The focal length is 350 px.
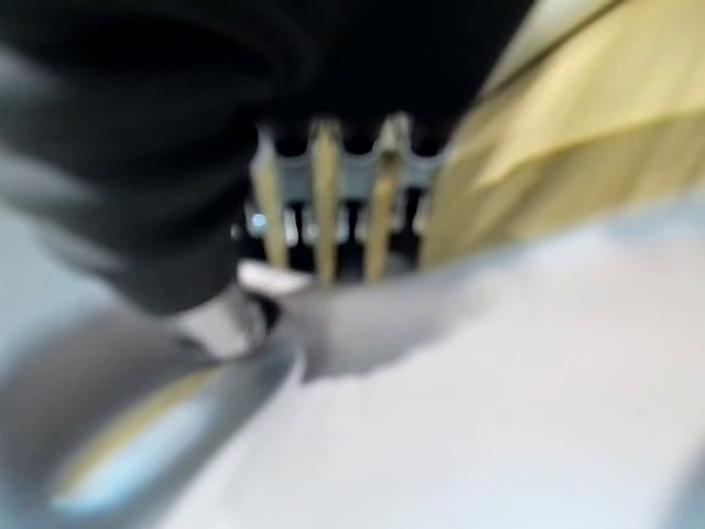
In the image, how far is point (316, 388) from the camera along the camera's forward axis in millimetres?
104

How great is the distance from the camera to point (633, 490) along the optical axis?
0.329 feet

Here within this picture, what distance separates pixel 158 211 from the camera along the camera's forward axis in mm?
58

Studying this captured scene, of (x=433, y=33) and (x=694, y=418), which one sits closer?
(x=433, y=33)

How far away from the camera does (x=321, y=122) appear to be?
0.093m

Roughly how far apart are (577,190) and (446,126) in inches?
4.27

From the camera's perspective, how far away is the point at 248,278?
4.37 inches

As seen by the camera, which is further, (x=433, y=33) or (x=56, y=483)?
(x=56, y=483)

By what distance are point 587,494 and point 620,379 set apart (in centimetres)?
4.4

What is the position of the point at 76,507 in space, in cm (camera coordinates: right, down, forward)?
(-7.3, 6.3, 9.6)

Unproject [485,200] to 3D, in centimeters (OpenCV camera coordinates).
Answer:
(6.7, -3.6, 15.7)

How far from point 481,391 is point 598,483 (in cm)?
3.7

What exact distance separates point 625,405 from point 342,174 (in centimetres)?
11.7

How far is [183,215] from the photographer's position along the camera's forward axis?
0.202ft

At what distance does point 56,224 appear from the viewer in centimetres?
5.7

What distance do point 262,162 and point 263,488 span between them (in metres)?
0.087

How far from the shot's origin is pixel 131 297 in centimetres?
7.2

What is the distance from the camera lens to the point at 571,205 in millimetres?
166

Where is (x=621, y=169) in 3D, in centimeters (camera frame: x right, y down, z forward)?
(13.4, -5.3, 16.4)

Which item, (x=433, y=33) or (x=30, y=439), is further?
(x=30, y=439)
